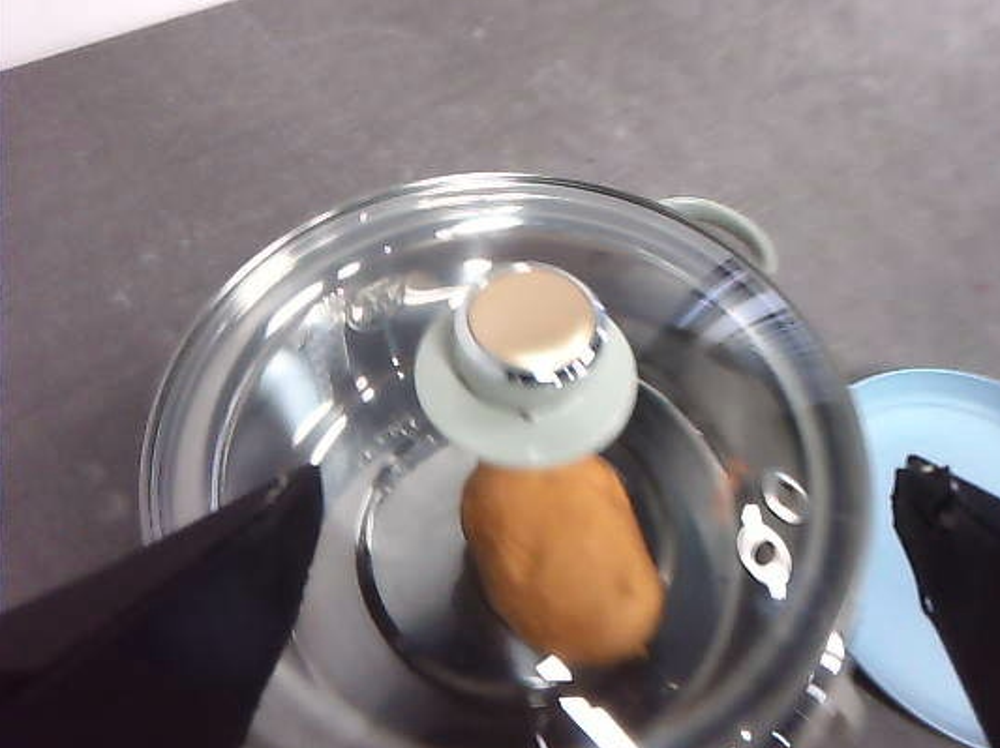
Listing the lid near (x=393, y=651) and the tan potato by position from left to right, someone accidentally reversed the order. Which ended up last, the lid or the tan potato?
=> the lid
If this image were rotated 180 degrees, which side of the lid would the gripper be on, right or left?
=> left
